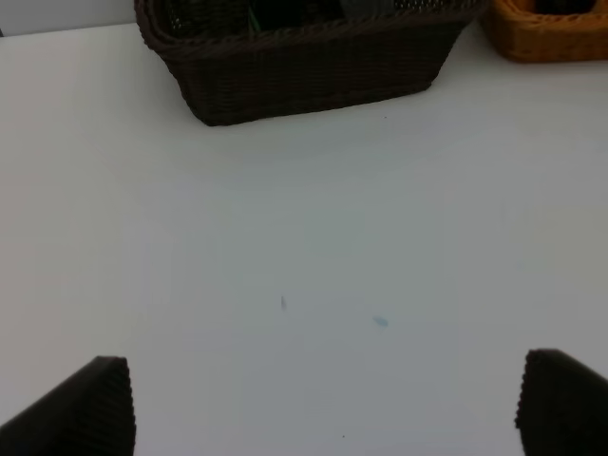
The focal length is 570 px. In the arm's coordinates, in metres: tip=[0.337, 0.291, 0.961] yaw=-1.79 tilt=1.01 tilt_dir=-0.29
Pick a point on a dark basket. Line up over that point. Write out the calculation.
Dark basket: at (304, 71)
Spot straight below the gripper: below the image
Gap right in the image ~ 0.020 m
Gap up in the image ~ 0.359 m
Image right, in the arm's axes = (cos(yaw), sin(yaw)) = (cos(-1.79), sin(-1.79)) = (-0.217, -0.976)
Image up, in the arm's axes = (-sin(yaw), cos(yaw)) = (0.976, -0.217)
Move = gap right * image right + gap up * image up = 0.020 * (-0.217, -0.976) + 0.359 * (0.976, -0.217) = (0.346, -0.097) m
Goal = tip + move = (0.337, 0.291) + (0.346, -0.097) = (0.683, 0.194) m
Distance to move = sqrt(0.346**2 + (-0.097)**2) = 0.359 m
Lined up already (within 0.02 m)? 0.359 >= 0.02, so no
